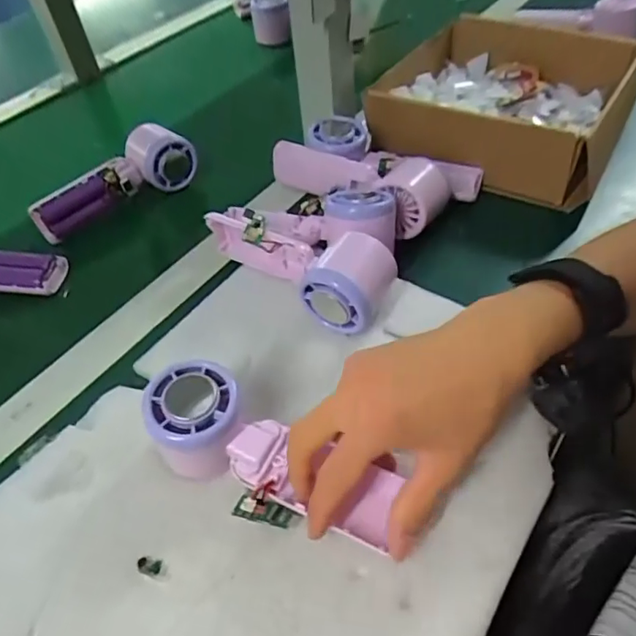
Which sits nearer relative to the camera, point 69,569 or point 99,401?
point 69,569

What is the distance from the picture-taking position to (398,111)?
52.2cm

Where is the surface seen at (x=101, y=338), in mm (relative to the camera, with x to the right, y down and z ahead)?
(-172, 17, 430)

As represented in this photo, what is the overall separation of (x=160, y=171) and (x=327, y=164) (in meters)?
0.172

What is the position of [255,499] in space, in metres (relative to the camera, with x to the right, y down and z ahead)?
(-0.034, 0.100, 0.296)

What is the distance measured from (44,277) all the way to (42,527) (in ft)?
0.751

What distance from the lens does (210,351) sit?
419 millimetres

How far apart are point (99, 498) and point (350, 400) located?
0.565ft

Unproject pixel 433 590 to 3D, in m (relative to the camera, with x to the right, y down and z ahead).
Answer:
(0.061, 0.143, 0.283)

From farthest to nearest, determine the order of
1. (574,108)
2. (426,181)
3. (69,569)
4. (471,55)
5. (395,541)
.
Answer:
(471,55) → (574,108) → (426,181) → (69,569) → (395,541)

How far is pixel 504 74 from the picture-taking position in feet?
1.997

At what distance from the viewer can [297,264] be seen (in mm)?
401

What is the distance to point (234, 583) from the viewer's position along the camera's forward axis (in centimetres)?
29.6

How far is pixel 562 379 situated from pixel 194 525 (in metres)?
0.233

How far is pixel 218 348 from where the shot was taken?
1.373ft

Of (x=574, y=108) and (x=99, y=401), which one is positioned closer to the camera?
(x=99, y=401)

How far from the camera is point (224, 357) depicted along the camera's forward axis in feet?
1.378

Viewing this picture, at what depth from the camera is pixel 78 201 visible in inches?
20.26

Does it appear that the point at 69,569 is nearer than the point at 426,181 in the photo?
Yes

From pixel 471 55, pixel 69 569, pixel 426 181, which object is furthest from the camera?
pixel 471 55

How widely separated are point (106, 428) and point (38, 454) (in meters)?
0.045

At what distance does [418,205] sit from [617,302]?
17.9 cm

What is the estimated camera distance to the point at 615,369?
0.325m
